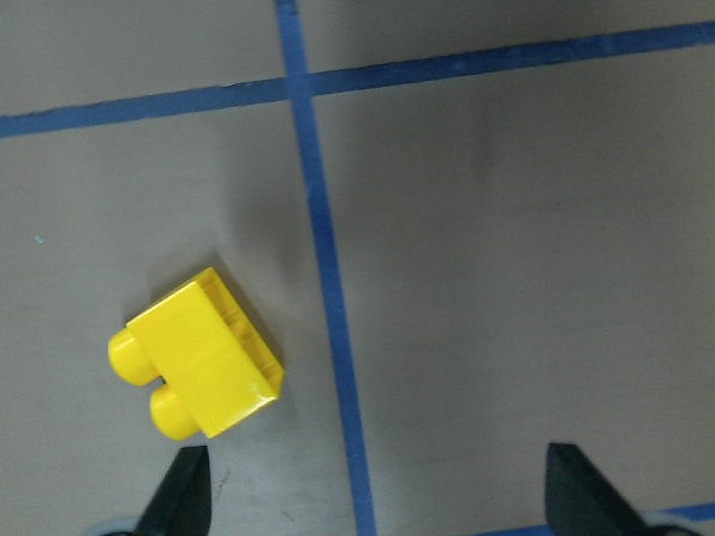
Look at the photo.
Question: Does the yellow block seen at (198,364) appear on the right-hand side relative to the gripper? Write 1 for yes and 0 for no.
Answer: 0

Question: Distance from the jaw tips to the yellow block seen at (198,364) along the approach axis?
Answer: 7.8 cm

